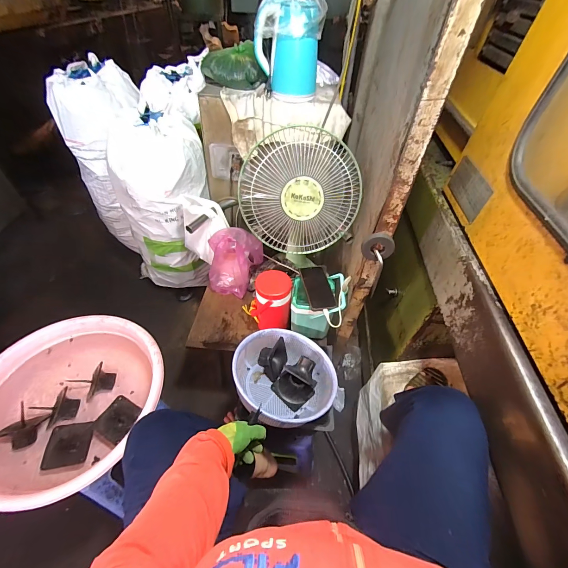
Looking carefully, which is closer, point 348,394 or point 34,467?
point 34,467

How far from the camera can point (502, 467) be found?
48.1 centimetres

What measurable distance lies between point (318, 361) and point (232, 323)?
326 millimetres

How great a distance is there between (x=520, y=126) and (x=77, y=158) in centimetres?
165.4

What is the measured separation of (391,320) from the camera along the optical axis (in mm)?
1044

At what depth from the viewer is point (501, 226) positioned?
585 millimetres

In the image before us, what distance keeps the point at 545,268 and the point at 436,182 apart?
1.627 feet

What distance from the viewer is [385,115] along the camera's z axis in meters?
0.927

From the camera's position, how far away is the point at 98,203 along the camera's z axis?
1511 millimetres

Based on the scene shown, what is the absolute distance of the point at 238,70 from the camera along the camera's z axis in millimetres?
1008

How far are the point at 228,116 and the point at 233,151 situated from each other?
4.75 inches

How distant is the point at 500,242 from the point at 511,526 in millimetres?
476

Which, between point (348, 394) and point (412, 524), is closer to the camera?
point (412, 524)

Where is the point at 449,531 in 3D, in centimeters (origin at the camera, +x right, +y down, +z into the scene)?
(21.9, 32.7, 39.0)

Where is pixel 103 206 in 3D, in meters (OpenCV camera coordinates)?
(-0.920, -0.396, 1.501)

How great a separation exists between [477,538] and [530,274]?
40.2 centimetres

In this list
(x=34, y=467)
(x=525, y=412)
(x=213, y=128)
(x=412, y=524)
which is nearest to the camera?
(x=412, y=524)

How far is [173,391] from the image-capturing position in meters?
1.369

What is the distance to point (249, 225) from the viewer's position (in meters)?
0.880

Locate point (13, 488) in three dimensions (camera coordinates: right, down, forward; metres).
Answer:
(-0.540, 0.409, 0.588)

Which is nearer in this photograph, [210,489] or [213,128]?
[210,489]

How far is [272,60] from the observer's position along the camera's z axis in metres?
0.957

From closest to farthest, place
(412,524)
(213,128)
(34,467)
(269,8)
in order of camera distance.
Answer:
(412,524) < (34,467) < (269,8) < (213,128)
